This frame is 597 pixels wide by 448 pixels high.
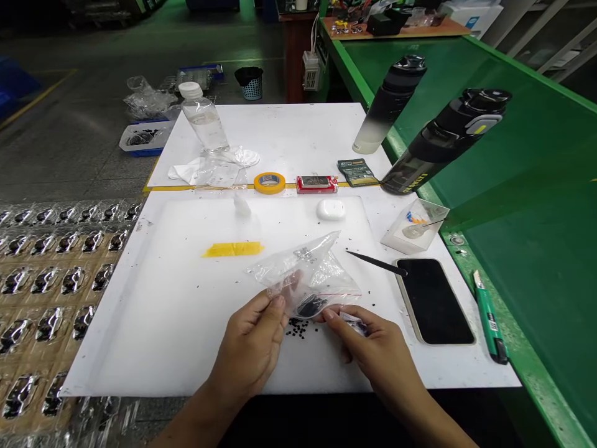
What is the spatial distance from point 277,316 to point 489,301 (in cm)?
35.5

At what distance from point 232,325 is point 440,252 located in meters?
0.381

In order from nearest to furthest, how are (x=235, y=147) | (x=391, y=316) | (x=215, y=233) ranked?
1. (x=391, y=316)
2. (x=215, y=233)
3. (x=235, y=147)

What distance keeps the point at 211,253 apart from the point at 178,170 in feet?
0.991

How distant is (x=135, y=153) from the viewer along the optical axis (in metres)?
1.531

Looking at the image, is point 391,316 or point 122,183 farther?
point 122,183

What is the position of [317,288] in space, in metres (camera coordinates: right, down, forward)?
(0.029, 0.135, 0.309)

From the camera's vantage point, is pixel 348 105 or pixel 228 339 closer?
pixel 228 339

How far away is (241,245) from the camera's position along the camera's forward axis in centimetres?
34.3

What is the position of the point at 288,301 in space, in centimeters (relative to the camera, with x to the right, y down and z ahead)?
(-1.3, 12.5, 23.6)

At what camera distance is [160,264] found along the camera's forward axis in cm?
31.8

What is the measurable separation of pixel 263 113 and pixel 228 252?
599mm

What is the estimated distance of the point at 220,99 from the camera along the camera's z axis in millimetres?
1894

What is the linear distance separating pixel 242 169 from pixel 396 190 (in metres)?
0.363

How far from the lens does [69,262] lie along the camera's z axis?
38.7cm

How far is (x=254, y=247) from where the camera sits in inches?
13.50

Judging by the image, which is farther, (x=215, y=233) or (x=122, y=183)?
(x=122, y=183)

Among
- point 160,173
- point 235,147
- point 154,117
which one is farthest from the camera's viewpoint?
point 154,117

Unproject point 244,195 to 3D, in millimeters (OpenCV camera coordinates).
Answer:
(-122, -82, 418)

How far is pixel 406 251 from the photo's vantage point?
1.232 feet

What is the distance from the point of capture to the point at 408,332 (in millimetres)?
304

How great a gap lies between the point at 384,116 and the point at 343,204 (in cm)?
26.2

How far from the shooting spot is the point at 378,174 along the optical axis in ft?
1.596
